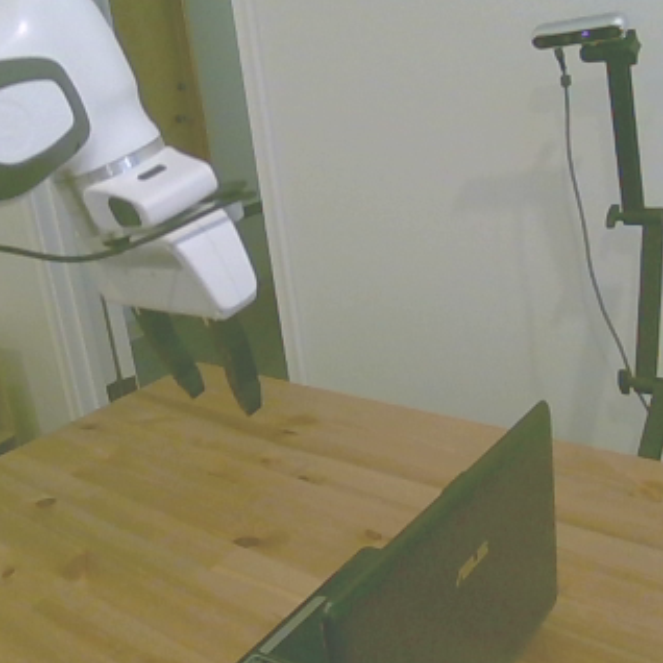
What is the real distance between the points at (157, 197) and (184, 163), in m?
0.048
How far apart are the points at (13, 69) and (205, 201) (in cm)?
15.2
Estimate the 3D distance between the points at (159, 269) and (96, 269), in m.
0.111
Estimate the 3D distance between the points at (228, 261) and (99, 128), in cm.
13.0
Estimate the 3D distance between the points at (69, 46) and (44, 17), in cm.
2.4
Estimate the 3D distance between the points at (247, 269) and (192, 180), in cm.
7.4
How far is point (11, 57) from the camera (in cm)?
52.8
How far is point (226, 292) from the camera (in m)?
0.575
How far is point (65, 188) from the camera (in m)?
0.596
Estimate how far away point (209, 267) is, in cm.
56.8
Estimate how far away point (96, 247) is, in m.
0.684
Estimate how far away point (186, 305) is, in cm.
61.4
